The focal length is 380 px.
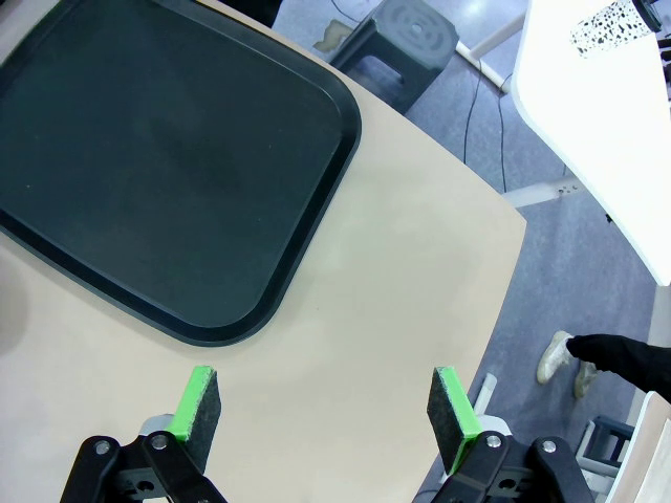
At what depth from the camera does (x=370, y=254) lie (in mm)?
341

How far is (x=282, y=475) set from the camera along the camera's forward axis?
11.81 inches

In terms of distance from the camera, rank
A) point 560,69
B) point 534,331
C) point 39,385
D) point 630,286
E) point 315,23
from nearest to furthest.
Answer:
point 39,385, point 560,69, point 315,23, point 534,331, point 630,286

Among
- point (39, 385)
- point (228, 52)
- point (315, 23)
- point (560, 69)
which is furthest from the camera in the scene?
point (315, 23)

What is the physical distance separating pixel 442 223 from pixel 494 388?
1.366m

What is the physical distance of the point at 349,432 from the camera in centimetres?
32.5

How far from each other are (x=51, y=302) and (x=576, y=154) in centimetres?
66.6

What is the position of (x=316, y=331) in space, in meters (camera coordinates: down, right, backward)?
(0.061, -0.018, -0.320)

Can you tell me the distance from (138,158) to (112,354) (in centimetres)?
15.9

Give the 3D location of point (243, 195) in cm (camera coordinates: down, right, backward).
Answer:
(-5.3, -7.6, -30.1)

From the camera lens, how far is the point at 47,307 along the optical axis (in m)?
0.240

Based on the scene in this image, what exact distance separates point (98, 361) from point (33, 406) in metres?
0.083

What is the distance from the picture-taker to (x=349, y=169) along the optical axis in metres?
0.338

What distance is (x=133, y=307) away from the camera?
25.6cm

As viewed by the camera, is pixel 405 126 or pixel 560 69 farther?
pixel 560 69

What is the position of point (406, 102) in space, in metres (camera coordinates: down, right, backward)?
(-0.501, 0.219, -1.114)

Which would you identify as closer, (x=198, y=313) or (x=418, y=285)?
(x=198, y=313)

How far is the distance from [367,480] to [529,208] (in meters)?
1.605

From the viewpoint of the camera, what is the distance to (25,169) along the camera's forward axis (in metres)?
0.233

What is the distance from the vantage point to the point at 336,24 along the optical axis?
1.260m

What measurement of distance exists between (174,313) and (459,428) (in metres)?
0.246

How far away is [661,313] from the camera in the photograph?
2.229 metres

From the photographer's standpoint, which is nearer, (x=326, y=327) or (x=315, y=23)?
(x=326, y=327)
